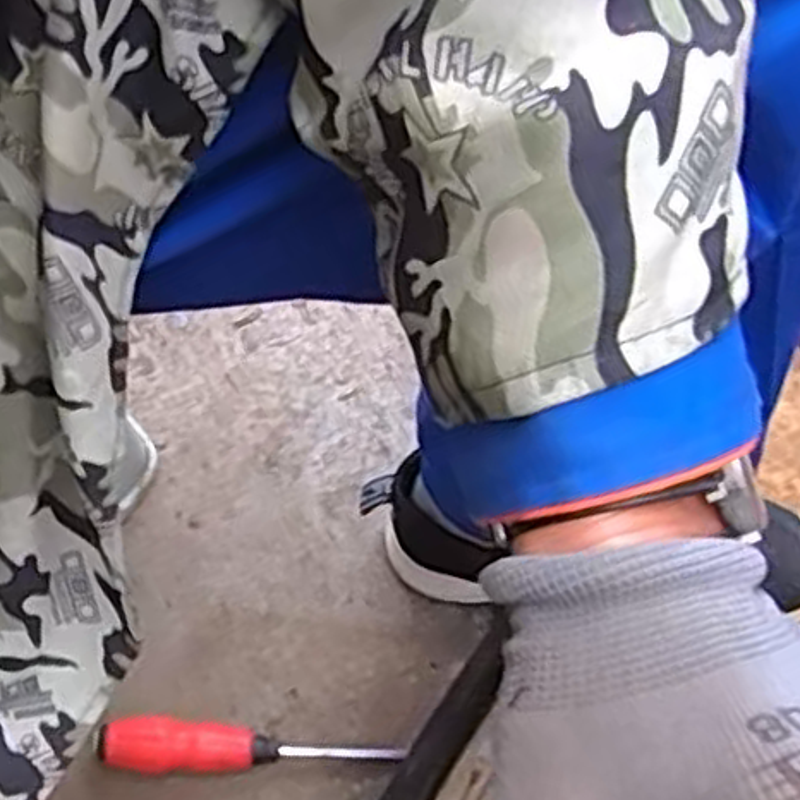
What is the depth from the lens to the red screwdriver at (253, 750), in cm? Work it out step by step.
Edges: (97, 748), (407, 750)
Physical size across the line of sight: about 19.2 cm
Size in pixels = sqrt((407 - 97)^2 + (750 - 748)^2) = 310 px
Focal length: about 1080 px
Depth = focal length * physical size / size in pixels = 1080 * 19.2 / 310 = 66.9 cm
